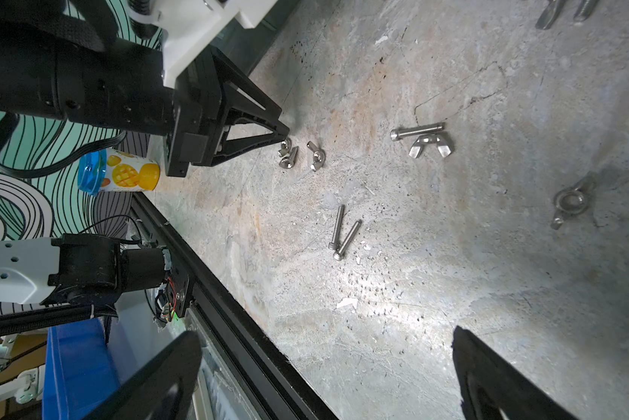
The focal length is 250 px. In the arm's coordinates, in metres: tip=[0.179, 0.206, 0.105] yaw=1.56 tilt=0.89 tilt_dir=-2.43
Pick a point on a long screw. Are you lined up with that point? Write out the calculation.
Long screw: at (339, 253)
Spot straight below the gripper: (417, 300)
Error right in the image: about -0.061 m
Error up in the image: about 0.028 m
Image right, in the arm's axes = (cos(yaw), sin(yaw)) = (cos(1.56), sin(1.56)) = (0.011, 1.000)
Image up, in the arm's axes = (-sin(yaw), cos(yaw)) = (-1.000, 0.011)
Move = error right * image right + error up * image up = -0.061 * (0.011, 1.000) + 0.028 * (-1.000, 0.011) = (-0.029, -0.061) m
New position = tip + move = (0.179, 0.206) + (-0.029, -0.061) = (0.150, 0.145) m
Distance to move = sqrt((-0.029)^2 + (-0.061)^2) = 0.068 m
Lined up (within 0.02 m)? 0.068 >= 0.02, so no
